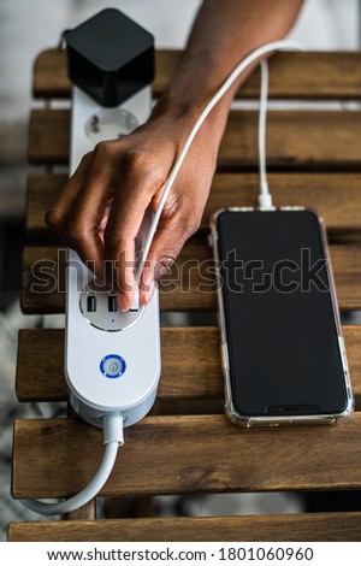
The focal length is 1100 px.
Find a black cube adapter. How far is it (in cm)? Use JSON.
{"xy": [110, 57], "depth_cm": 72.3}
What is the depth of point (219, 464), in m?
0.652
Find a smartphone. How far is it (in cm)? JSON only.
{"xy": [278, 318], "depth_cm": 67.7}
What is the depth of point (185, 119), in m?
0.697
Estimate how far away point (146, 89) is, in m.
0.758
